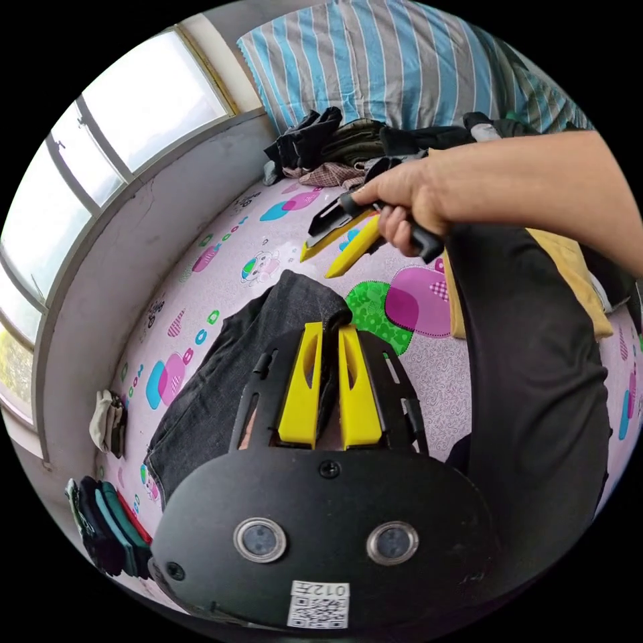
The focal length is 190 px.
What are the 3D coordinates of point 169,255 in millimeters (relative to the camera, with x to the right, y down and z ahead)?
(-911, -417, 824)

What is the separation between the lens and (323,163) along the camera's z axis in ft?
1.981

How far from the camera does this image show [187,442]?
0.318 m

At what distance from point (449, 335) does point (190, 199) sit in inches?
53.70

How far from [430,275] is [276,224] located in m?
0.576

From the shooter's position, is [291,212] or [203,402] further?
[291,212]

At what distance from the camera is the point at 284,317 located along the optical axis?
15.04 inches

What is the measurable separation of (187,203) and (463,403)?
1.440 m

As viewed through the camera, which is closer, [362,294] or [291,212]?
[362,294]

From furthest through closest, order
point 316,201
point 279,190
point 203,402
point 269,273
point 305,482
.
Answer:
point 279,190
point 316,201
point 269,273
point 203,402
point 305,482

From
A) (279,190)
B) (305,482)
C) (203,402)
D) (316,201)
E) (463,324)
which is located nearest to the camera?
(305,482)

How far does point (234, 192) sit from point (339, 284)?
1195mm

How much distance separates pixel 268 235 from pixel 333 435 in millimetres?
654

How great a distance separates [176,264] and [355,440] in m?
1.272

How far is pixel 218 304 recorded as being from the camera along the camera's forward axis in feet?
1.751

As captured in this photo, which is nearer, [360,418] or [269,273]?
[360,418]

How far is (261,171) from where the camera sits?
1062 millimetres

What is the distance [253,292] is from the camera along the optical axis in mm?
498

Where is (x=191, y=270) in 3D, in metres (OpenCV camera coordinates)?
(-0.640, -0.272, 0.741)

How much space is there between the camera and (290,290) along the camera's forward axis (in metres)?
0.407

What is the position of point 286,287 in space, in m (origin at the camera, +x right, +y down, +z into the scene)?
(-0.088, -0.089, 0.413)

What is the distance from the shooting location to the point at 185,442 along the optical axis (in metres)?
0.319

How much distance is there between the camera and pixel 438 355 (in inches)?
11.11
